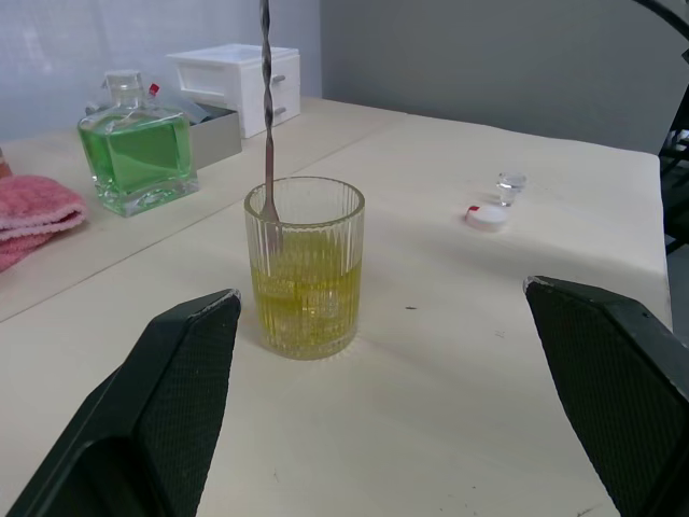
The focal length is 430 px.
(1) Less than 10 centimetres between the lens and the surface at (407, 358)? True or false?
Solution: False.
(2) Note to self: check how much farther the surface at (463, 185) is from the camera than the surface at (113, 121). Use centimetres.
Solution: About 9.8 centimetres.
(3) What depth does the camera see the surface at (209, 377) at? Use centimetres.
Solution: About 8.0 centimetres.
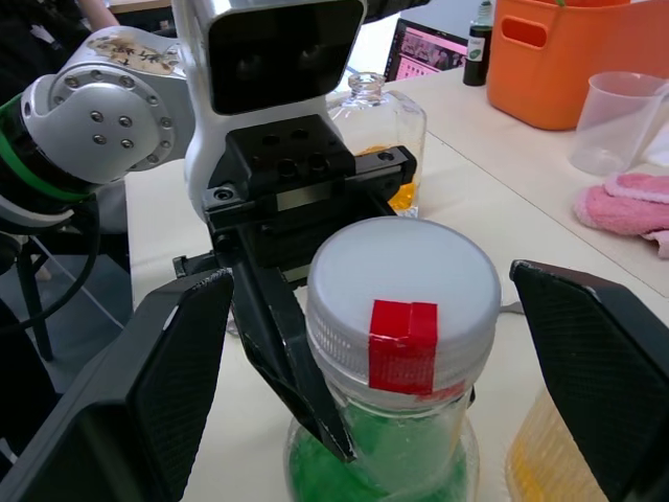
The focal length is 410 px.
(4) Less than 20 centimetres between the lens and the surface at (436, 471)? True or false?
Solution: True.
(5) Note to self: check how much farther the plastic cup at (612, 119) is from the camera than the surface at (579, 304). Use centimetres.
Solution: About 35.5 centimetres.
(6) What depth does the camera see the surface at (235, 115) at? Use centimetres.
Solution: About 13.2 centimetres.
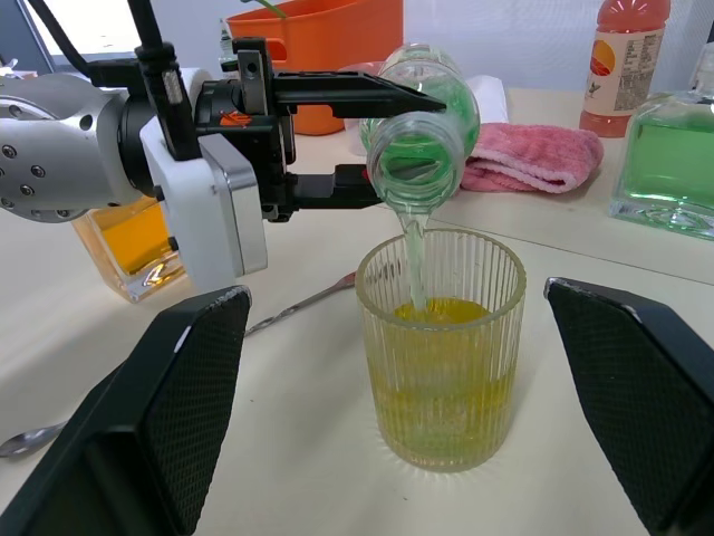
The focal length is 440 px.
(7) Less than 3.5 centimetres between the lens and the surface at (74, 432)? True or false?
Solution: False.
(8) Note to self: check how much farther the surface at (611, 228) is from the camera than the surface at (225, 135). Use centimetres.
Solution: About 16.3 centimetres.
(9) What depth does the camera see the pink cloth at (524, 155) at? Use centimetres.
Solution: About 39.8 centimetres.
